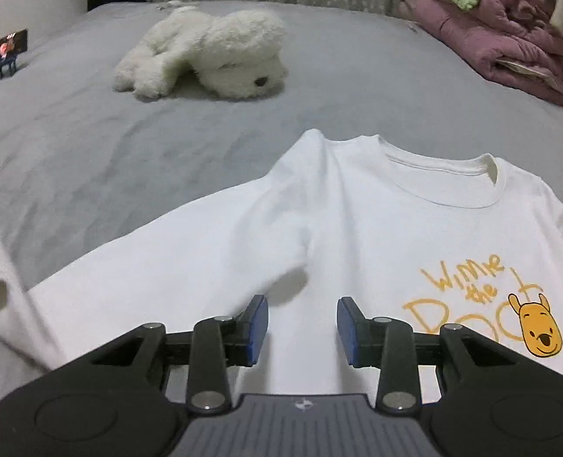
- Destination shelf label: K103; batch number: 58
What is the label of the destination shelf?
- Shelf K103
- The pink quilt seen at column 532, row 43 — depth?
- roughly 21.8 inches
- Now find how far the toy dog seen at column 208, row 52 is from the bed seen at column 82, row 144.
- roughly 7.6 inches
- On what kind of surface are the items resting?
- They are resting on a grey fabric surface that appears to be a bed.
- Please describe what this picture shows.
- A white shirt with a yellow cartoon bear print lies spread out beyond a black gripper, with a fluffy white stuffed animal and a folded mauve quilt behind it.
